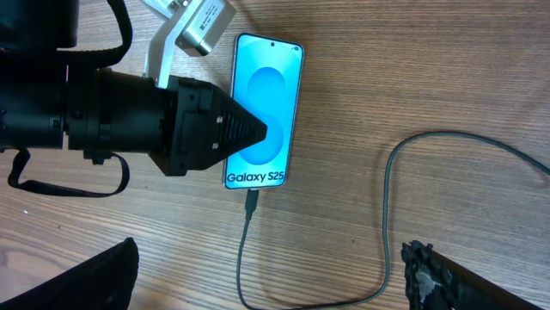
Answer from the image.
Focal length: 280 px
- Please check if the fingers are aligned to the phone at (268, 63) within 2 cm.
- nope
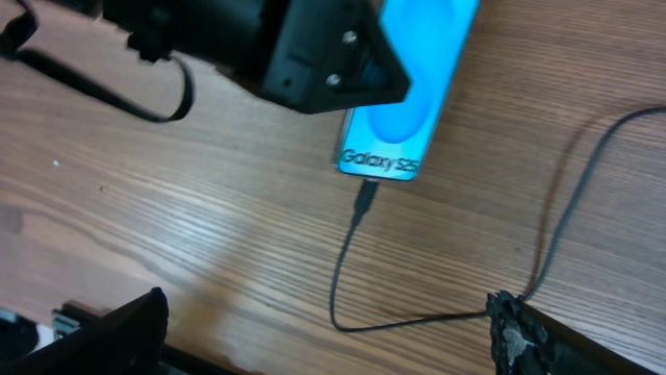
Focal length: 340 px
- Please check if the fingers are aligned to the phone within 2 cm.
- nope
